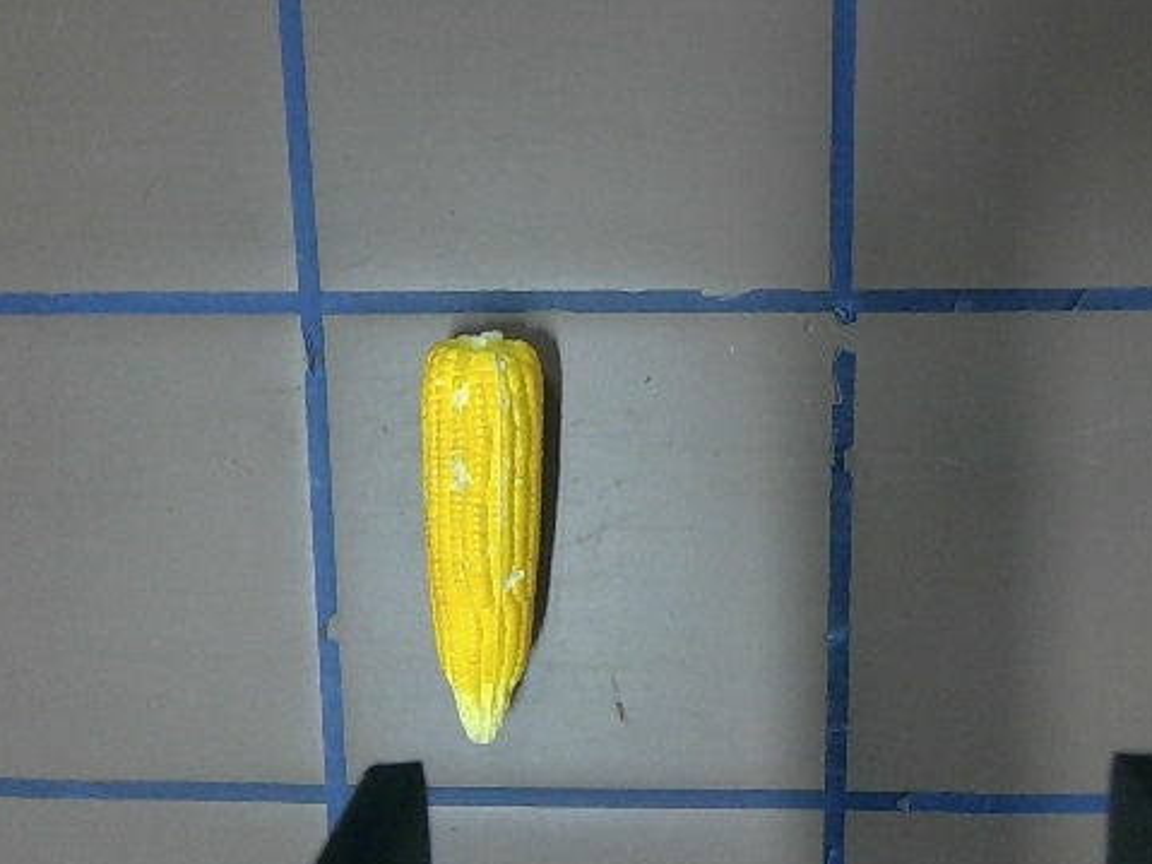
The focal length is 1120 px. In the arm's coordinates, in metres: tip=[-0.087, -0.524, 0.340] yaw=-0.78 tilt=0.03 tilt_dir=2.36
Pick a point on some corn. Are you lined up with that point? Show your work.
Corn: pixel (482, 398)
Where the gripper would land: (726, 422)
Error right in the image ≈ -0.102 m
Error up in the image ≈ 0.020 m
Image right, in the arm's axes = (cos(yaw), sin(yaw)) = (cos(-0.78), sin(-0.78)) = (0.711, -0.703)
Image up, in the arm's axes = (-sin(yaw), cos(yaw)) = (0.703, 0.711)
Move = error right · image right + error up · image up = -0.102 · (0.711, -0.703) + 0.020 · (0.703, 0.711) = (-0.058, 0.086) m
Target = tip + move = (-0.087, -0.524) + (-0.058, 0.086) = (-0.145, -0.438) m
Distance to move = √((-0.058)² + 0.086²) = 0.104 m
Lined up (within 0.02 m)? 0.104 ≥ 0.02, so no
